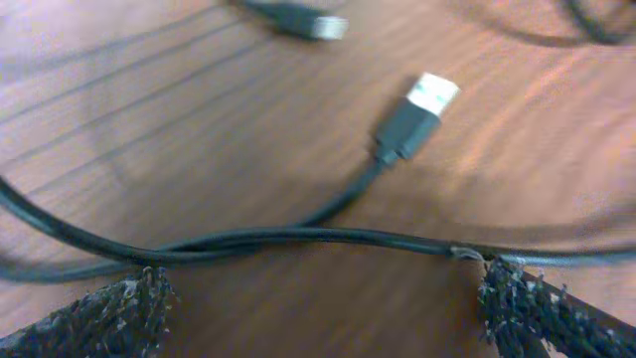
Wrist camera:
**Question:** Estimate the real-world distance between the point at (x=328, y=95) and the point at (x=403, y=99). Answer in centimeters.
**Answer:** 2.9

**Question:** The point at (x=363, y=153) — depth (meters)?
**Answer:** 0.118

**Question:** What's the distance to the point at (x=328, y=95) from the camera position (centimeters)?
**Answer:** 12.7

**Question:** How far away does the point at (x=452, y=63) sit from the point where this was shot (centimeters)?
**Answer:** 13.1

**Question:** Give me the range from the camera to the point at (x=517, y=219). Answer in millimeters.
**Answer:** 109

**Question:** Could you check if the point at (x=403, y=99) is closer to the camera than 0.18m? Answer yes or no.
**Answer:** yes

